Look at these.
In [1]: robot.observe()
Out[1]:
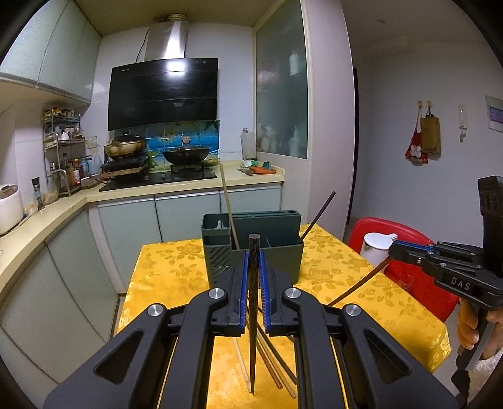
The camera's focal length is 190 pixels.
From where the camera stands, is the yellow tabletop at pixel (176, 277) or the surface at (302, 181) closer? The yellow tabletop at pixel (176, 277) is nearer.
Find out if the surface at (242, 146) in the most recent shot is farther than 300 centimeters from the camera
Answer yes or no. No
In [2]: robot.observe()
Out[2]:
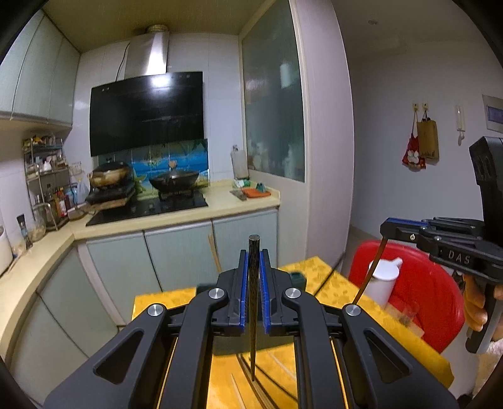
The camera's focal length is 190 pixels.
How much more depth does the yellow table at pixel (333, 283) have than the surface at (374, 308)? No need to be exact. The yellow table at pixel (333, 283) is farther by 14 centimeters.
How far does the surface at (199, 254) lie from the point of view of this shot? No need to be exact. 101 centimeters.
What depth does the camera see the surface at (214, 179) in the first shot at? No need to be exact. Roughly 108 centimeters from the viewpoint.
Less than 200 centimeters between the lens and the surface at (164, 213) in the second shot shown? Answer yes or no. Yes
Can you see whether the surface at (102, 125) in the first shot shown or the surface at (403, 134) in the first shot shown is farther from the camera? The surface at (403, 134) in the first shot shown is more distant.
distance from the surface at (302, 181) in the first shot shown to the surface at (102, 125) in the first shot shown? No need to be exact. Close to 155 centimeters.
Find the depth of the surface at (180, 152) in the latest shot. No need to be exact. About 134 centimeters.
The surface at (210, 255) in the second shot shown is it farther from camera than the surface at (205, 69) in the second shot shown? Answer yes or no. No
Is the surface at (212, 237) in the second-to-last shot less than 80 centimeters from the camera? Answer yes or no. Yes
